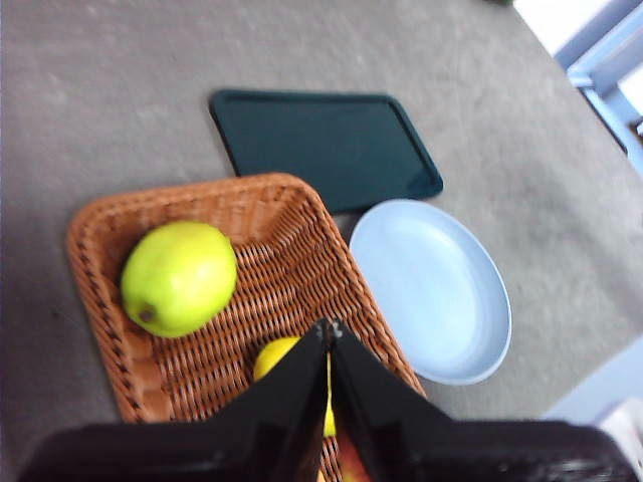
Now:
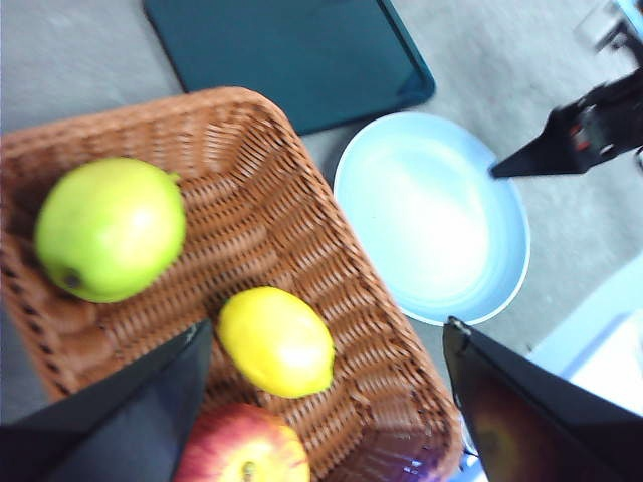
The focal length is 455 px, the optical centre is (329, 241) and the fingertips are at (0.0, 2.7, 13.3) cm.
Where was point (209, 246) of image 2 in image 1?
[248, 300]
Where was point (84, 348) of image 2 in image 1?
[146, 375]
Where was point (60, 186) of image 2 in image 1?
[147, 240]
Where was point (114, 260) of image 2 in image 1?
[182, 300]
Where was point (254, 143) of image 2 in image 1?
[293, 218]
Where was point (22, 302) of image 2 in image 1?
[108, 328]
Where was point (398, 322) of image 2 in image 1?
[409, 378]
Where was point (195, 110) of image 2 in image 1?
[250, 190]
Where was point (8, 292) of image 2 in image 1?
[98, 319]
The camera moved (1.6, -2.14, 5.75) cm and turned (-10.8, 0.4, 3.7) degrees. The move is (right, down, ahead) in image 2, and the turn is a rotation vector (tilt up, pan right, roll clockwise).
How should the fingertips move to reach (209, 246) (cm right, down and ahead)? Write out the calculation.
Match in image 1: (248, 300)
Lens distortion: small
Without the rotation = (248, 300) rotated by (10.8, -0.4, -3.7) degrees = (247, 219)
Disparity in x = 247 − 209 = 38 px
Pixels from centre = 247 − 329 = -82 px
Depth = (focal length × move right − pixels from centre × move ahead) ÷ disparity = (455 × 1.6 − (-82) × 5.75) ÷ 38 = (728 − (-471.5)) ÷ 38 = 1199.5 ÷ 38 = 31.6 cm
Right of the camera = (x − centre x) × depth ÷ focal length = (209 − 329) × 31.6 ÷ 455 = -8.3 cm
Down from the camera = (y − centre y) × depth ÷ focal length = (246 − 241) × 31.6 ÷ 455 = 0.3 cm
Offset = (right, down, depth) − fingertips = (-8.3, 0.3, 31.6) − (0.0, 2.7, 13.3) = (-8.3, -2.4, 18.3) cm
Between the fingers? no
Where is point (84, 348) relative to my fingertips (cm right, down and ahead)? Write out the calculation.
Match in image 1: (146, 375)
Lens distortion: small
Without the rotation = (146, 375) rotated by (10.8, -0.4, -3.7) degrees = (155, 297)
Disparity in x = 155 − 84 = 71 px
Pixels from centre = 155 − 329 = -174 px
Depth = (focal length × move right − pixels from centre × move ahead) ÷ disparity = (455 × 1.6 − (-174) × 5.75) ÷ 71 = (728 − (-1000.5)) ÷ 71 = 1728.5 ÷ 71 = 24.3 cm
Right of the camera = (x − centre x) × depth ÷ focal length = (84 − 329) × 24.3 ÷ 455 = -13.1 cm
Down from the camera = (y − centre y) × depth ÷ focal length = (348 − 241) × 24.3 ÷ 455 = 5.7 cm
Offset = (right, down, depth) − fingertips = (-13.1, 5.7, 24.3) − (0.0, 2.7, 13.3) = (-13.1, 3.0, 11.0) cm
Between the fingers? no
